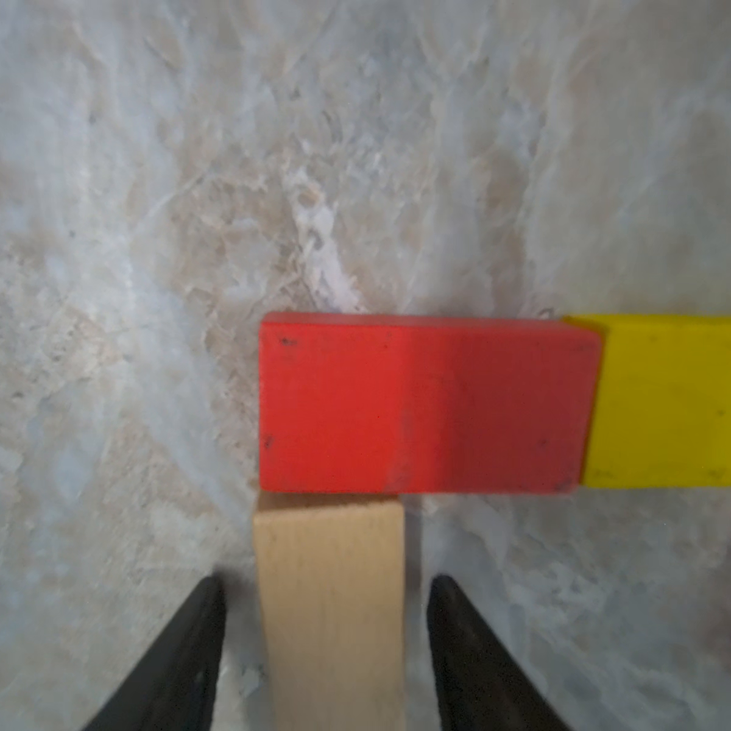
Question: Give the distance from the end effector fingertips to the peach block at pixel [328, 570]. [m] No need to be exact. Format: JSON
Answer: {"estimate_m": 0.02}

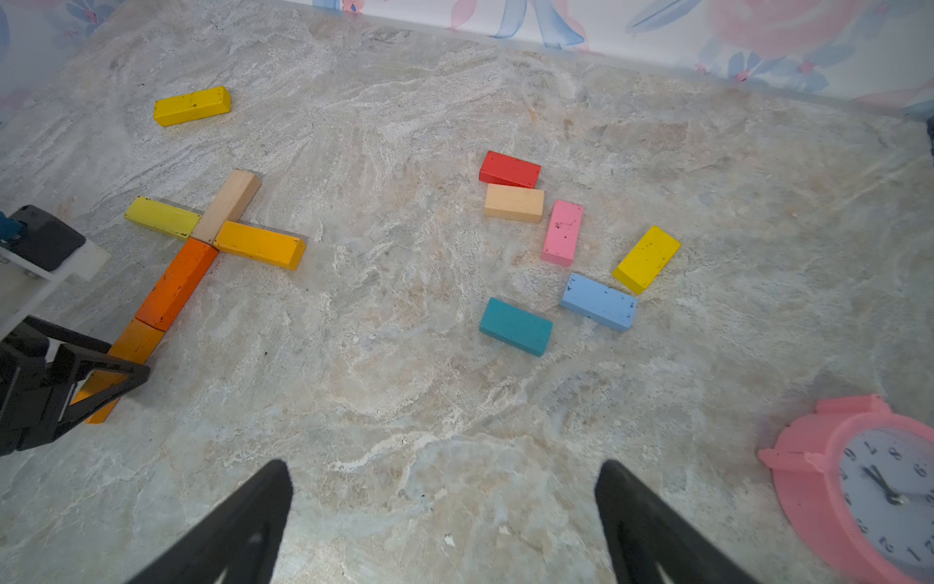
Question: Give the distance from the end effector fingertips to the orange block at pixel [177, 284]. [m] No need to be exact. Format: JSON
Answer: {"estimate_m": 0.36}

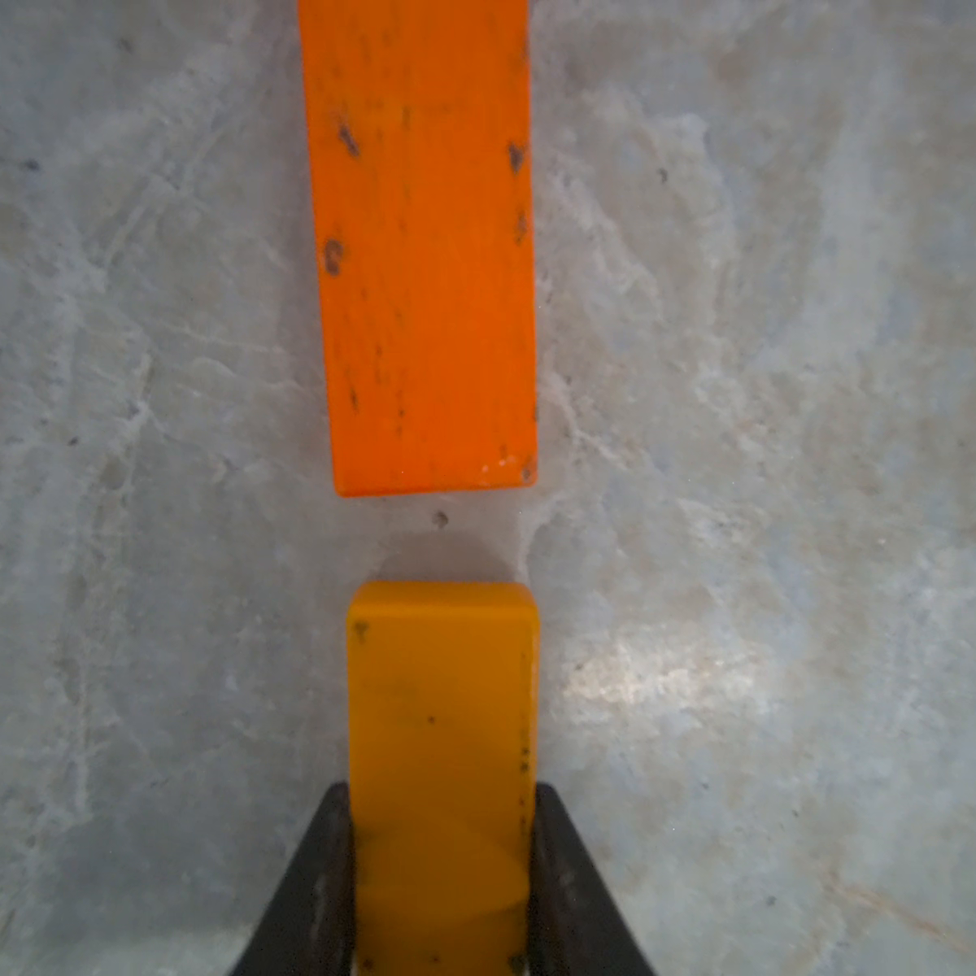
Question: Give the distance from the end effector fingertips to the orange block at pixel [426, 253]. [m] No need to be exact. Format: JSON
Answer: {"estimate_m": 0.08}

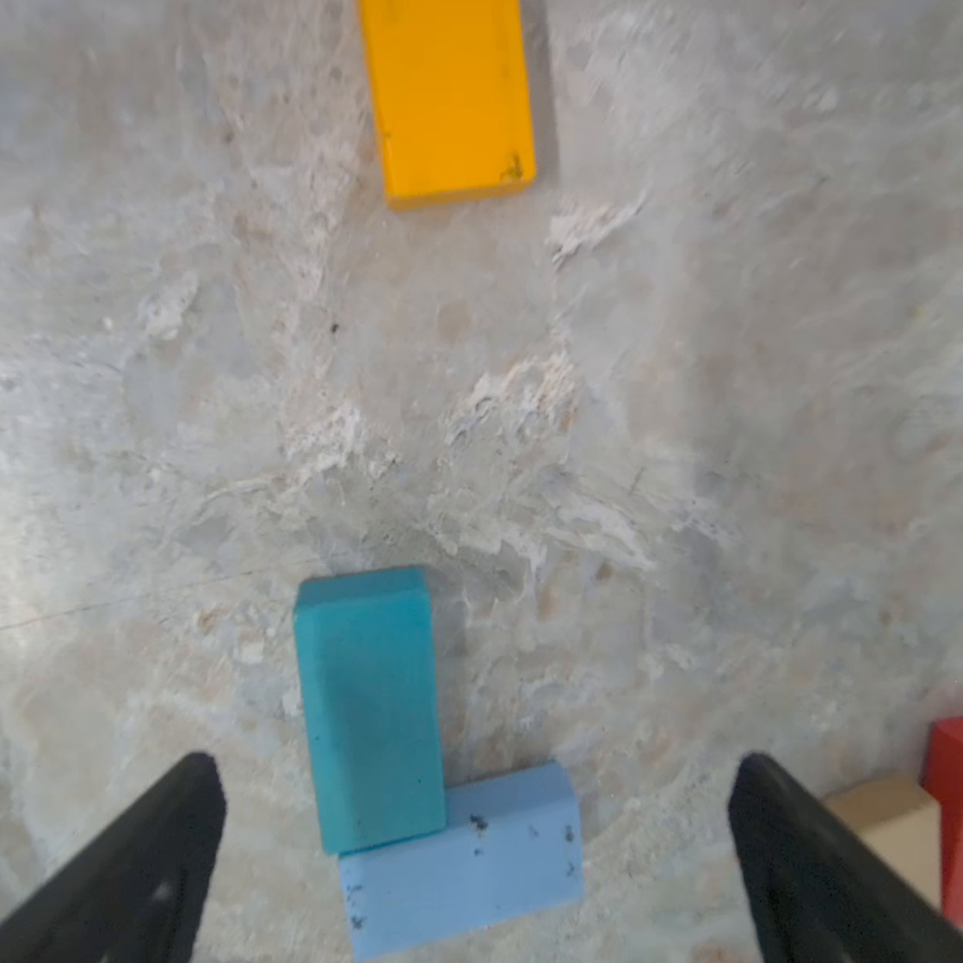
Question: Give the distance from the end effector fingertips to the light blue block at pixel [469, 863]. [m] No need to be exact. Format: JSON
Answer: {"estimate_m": 0.06}

